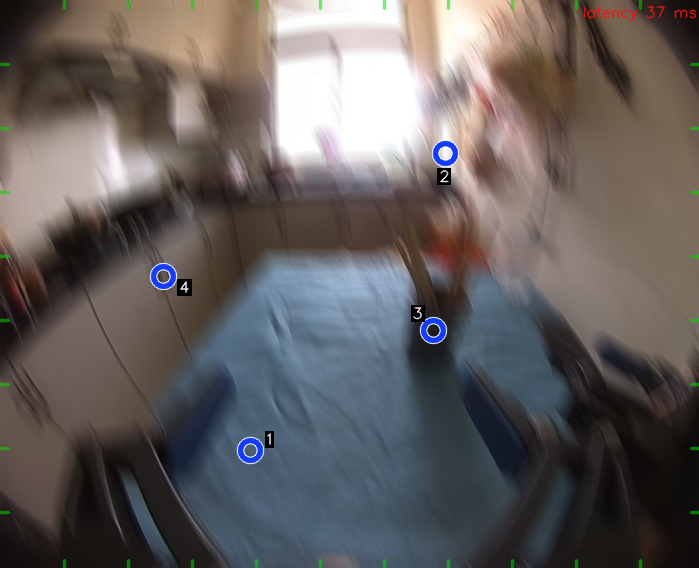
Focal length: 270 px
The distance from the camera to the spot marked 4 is 100.1 cm.
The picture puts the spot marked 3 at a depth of 34.2 cm.
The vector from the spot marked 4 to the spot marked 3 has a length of 115.7 cm.
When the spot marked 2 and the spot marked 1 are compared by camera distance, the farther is the spot marked 2.
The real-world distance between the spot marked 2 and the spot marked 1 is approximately 186.2 cm.
